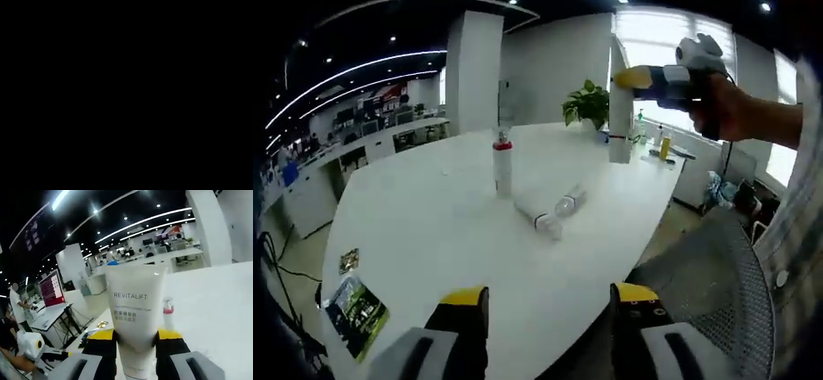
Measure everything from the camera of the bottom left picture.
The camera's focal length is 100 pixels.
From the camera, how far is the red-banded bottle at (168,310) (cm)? I'd estimate 33.2 centimeters.
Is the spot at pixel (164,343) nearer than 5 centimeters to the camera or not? no
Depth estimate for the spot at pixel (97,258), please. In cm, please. Its depth is about 541.8 centimeters.
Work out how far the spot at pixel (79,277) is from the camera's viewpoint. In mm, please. 4404 millimeters or so.
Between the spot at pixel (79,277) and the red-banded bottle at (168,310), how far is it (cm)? My estimate is 467.0 centimeters.
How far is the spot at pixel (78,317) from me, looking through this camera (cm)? Close to 200.1 centimeters.
